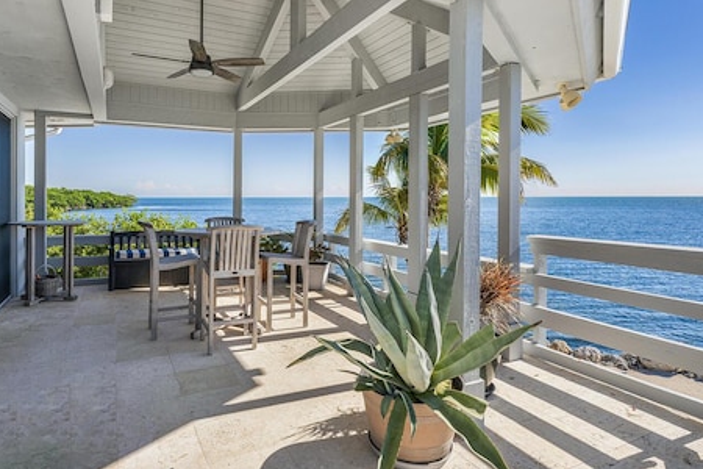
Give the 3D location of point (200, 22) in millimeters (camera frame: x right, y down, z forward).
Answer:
(-1782, -2492, 4691)

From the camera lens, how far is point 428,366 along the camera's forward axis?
1933mm

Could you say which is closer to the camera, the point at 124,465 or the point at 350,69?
the point at 124,465

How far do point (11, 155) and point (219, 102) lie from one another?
2.88m

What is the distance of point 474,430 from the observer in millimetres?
1755

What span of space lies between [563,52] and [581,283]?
5.41ft

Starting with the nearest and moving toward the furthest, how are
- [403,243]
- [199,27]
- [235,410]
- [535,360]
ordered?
[235,410], [535,360], [199,27], [403,243]

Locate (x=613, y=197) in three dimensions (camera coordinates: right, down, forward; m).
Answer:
(32.65, -4.89, 56.48)

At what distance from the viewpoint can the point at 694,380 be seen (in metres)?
4.56

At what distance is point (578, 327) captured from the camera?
10.7 feet

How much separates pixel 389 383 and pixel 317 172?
4843mm

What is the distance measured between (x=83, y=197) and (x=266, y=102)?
18.5 metres

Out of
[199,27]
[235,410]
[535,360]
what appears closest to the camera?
[235,410]

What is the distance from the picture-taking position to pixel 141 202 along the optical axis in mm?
38404

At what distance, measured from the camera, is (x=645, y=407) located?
110 inches

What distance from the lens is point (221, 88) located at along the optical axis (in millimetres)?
6349

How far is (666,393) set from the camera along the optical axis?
2.84m

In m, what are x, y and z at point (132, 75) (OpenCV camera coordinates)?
(-3.16, -2.28, 5.69)

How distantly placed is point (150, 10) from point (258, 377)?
14.3ft

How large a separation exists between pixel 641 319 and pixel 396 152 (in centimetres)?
1012

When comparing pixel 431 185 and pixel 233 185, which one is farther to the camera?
pixel 233 185

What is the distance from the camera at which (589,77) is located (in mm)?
3376

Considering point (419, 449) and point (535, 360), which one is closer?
point (419, 449)
